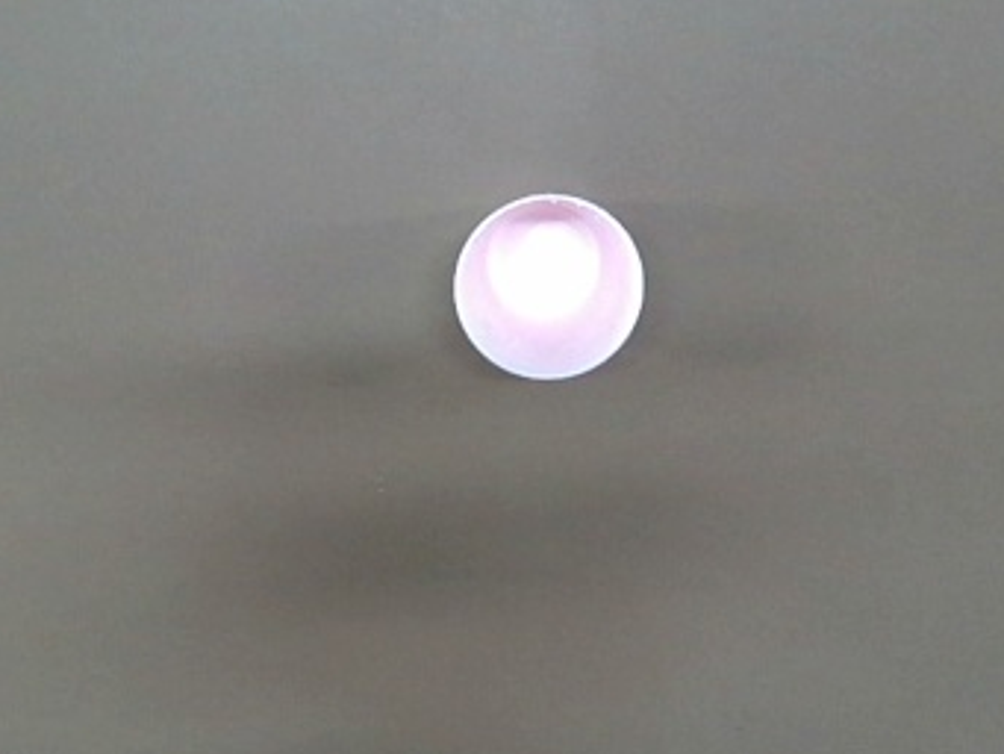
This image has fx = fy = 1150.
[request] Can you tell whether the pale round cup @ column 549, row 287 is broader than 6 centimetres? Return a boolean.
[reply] True
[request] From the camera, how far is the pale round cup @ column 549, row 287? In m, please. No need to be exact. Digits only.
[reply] 0.52
